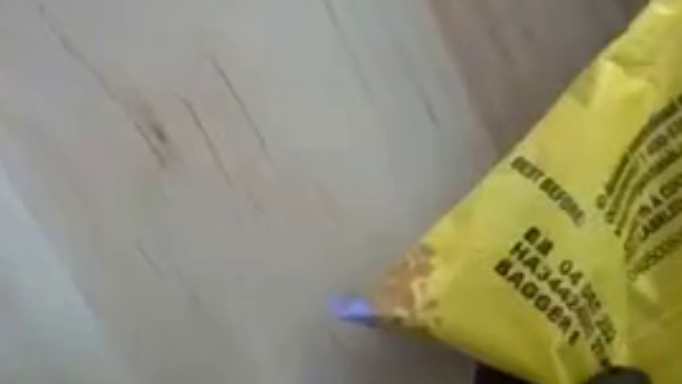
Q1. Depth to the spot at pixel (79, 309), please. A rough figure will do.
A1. Roughly 105mm

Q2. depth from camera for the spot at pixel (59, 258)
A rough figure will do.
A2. Roughly 106mm

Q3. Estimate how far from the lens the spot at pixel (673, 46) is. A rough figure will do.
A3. Roughly 93mm

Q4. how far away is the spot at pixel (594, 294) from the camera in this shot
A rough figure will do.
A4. Roughly 92mm

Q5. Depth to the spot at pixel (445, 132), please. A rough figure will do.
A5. Roughly 104mm

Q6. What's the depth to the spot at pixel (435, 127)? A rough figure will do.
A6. Roughly 104mm

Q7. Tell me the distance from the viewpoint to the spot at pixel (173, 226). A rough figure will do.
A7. Roughly 105mm

